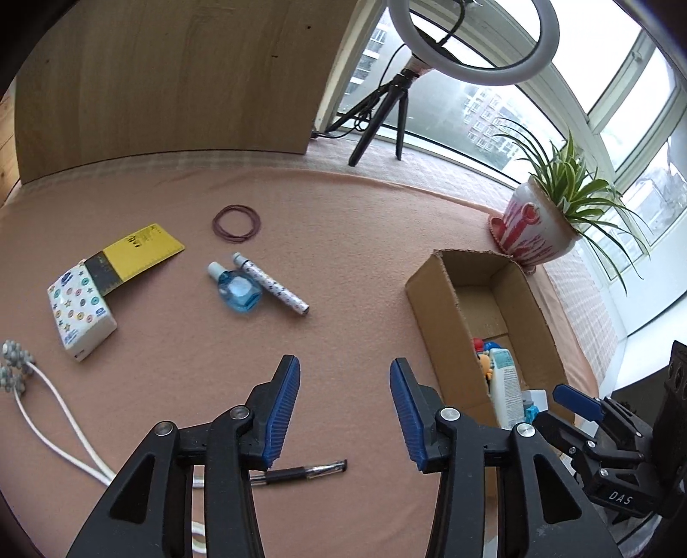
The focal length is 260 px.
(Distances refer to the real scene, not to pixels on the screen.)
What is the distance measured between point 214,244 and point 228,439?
0.714 ft

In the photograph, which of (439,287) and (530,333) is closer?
(439,287)

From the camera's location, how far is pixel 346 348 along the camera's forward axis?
23.2 centimetres

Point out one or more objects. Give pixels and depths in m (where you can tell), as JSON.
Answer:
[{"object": "tabletop", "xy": [351, 241], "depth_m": 0.304}, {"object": "white dotted tube", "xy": [271, 289], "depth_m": 0.215}, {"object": "maroon band", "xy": [235, 222]}, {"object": "clear blue bottle", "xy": [239, 291]}]

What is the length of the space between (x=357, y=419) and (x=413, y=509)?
105 mm

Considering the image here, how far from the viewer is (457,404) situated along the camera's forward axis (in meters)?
0.22

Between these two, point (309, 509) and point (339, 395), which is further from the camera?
point (339, 395)

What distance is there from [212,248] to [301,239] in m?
0.10

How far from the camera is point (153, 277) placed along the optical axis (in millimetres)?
195

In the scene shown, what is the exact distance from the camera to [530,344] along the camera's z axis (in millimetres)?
288

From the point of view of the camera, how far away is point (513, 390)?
22.3 cm

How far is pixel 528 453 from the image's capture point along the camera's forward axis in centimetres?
5.3

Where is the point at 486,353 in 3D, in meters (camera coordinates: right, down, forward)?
(0.151, 0.064, 0.248)

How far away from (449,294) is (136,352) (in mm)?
274

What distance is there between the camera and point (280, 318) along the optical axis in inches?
8.84

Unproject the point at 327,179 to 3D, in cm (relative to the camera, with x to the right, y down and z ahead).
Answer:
(-2.4, -16.0, 34.9)

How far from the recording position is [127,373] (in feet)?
0.49

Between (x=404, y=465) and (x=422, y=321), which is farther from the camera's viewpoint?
(x=422, y=321)
